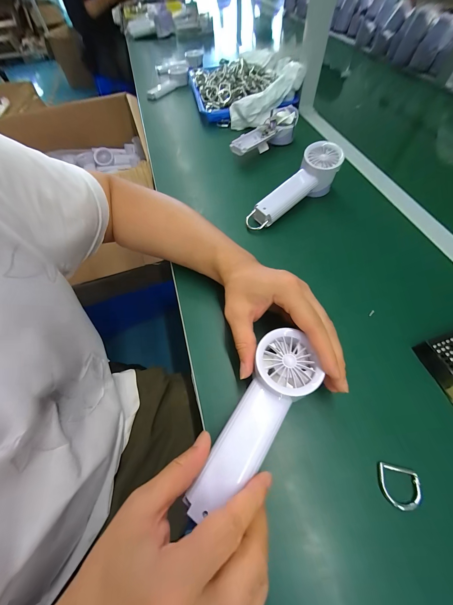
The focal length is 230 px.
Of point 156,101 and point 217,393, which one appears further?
point 156,101

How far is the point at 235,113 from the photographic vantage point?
531mm

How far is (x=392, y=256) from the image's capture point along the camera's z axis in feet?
1.451

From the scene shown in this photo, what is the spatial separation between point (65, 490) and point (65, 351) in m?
0.142

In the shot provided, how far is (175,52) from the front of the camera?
1.066 m

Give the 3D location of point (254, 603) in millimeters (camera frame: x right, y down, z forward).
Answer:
(17, 179, 137)

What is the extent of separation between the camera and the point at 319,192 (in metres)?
0.413

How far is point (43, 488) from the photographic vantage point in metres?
0.226

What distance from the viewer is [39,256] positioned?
23.6 centimetres

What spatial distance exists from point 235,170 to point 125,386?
0.622 metres

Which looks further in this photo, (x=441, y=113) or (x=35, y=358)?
(x=441, y=113)

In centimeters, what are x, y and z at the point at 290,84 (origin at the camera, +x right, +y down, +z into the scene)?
(14.8, -50.9, 53.8)

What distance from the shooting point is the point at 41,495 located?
221 millimetres

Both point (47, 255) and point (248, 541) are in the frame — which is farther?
point (47, 255)

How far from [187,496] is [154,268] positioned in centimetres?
46.9

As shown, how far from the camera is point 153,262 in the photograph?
20.79 inches

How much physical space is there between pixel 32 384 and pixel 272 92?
2.349ft

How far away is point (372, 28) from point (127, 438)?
1424 mm

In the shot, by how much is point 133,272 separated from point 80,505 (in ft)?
1.396

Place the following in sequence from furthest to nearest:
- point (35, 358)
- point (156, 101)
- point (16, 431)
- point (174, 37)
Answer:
point (174, 37) → point (156, 101) → point (35, 358) → point (16, 431)

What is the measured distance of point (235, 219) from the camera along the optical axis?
806mm

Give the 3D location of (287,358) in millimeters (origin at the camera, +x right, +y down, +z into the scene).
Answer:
(58, 53, 217)

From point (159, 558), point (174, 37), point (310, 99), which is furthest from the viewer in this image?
point (174, 37)
